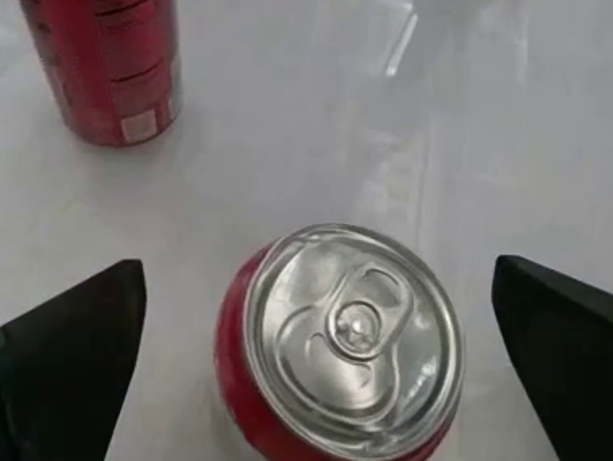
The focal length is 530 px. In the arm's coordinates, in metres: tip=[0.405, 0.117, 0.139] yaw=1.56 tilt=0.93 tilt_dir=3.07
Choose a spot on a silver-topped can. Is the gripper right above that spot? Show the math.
Silver-topped can: pixel (341, 359)
Going straight down, the gripper lands at: (305, 321)
Gap right in the image ≈ 0.008 m
Gap up in the image ≈ -0.008 m
Image right, in the arm's axes = (cos(yaw), sin(yaw)) = (cos(1.56), sin(1.56)) = (0.011, 1.000)
Image up, in the arm's axes = (-sin(yaw), cos(yaw)) = (-1.000, 0.011)
Move = gap right × image right + gap up × image up = 0.008 × (0.011, 1.000) + (-0.008) × (-1.000, 0.011) = (0.008, 0.008) m
New position = tip + move = (0.405, 0.117) + (0.008, 0.008) = (0.413, 0.125) m
Distance to move = √(0.008² + 0.008²) = 0.011 m
Lined up (within 0.02 m)? 0.011 < 0.02, so yes
